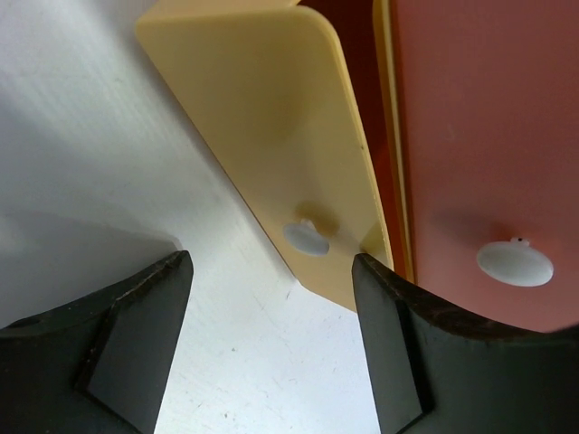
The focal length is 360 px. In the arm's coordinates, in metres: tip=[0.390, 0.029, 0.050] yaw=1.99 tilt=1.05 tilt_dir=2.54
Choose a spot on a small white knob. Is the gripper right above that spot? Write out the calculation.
Small white knob: pixel (511, 262)
Going straight down, the gripper lands at: (215, 241)
Error right in the image ≈ 0.017 m
Error up in the image ≈ 0.018 m, after correcting for the viewing angle (in raw pixels, the point is below the landing spot)
Image right, in the arm's axes = (cos(yaw), sin(yaw)) = (cos(1.99), sin(1.99)) = (-0.407, 0.913)
Image up, in the arm's axes = (-sin(yaw), cos(yaw)) = (-0.913, -0.407)
Move = error right × image right + error up × image up = 0.017 × (-0.407, 0.913) + 0.018 × (-0.913, -0.407) = (-0.023, 0.008) m
New position = tip + move = (0.390, 0.029) + (-0.023, 0.008) = (0.367, 0.037) m
Distance to move = √((-0.023)² + 0.008²) = 0.024 m
Lined up (within 0.02 m)? 0.024 ≥ 0.02, so no
